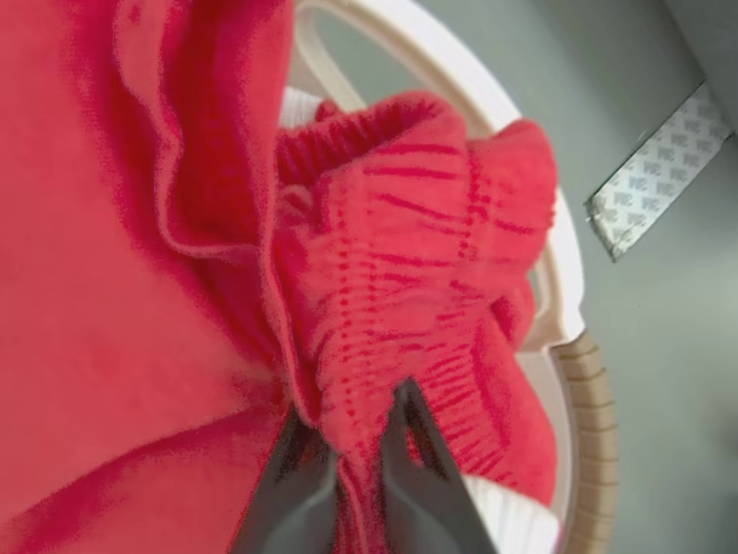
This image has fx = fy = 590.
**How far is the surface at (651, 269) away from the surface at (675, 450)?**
around 124 mm

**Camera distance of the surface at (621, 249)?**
around 383 mm

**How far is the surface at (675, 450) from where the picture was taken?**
around 395 mm

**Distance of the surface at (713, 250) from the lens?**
around 416 mm

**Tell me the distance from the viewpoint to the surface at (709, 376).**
around 410 mm

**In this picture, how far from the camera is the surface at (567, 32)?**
around 375 mm

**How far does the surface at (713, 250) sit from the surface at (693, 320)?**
around 52 mm

